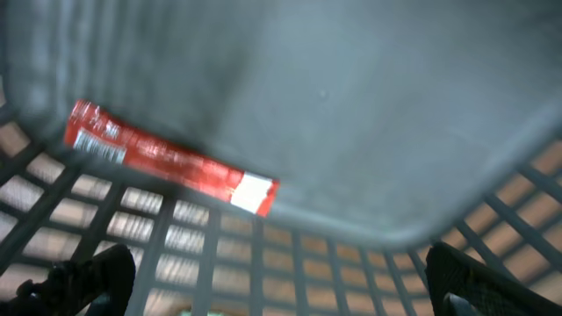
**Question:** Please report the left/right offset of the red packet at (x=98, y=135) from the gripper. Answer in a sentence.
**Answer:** I'd say 12.7 cm to the left.

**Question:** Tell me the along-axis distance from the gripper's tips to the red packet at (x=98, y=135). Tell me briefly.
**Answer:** 11.2 cm in the pointing direction.

